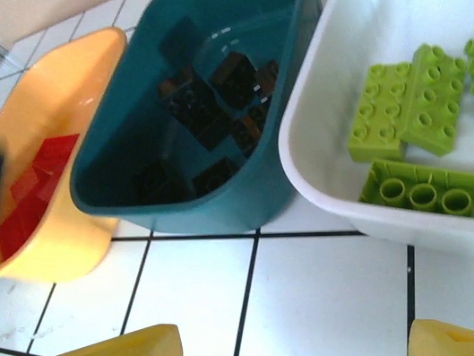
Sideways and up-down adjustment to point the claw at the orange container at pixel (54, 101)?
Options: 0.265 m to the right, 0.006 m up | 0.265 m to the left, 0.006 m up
0.265 m to the left, 0.006 m up
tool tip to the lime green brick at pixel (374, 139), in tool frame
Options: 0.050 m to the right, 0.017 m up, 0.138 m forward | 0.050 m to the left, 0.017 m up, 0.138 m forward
0.050 m to the right, 0.017 m up, 0.138 m forward
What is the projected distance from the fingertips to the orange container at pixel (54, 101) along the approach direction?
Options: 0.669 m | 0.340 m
0.340 m
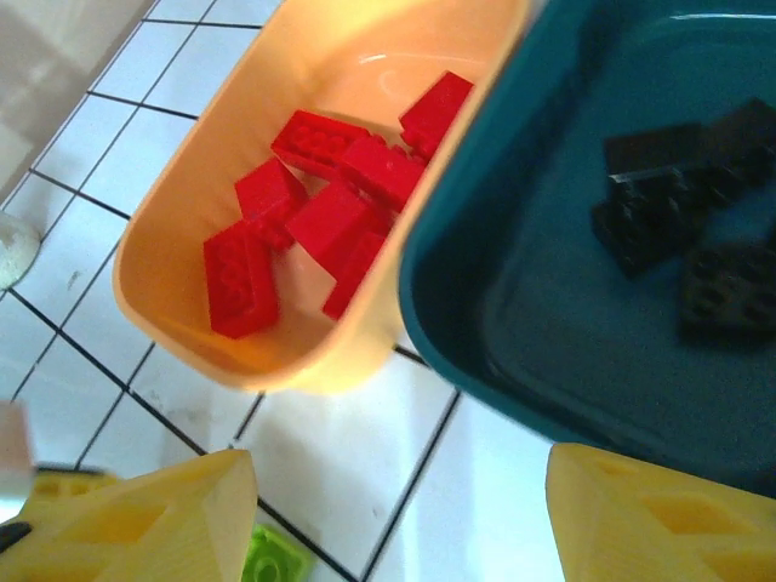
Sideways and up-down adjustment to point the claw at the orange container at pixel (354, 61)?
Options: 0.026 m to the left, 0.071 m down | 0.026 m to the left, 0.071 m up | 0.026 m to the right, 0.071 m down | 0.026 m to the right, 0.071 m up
0.026 m to the left, 0.071 m up
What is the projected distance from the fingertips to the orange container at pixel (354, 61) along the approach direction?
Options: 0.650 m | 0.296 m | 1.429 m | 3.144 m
0.296 m
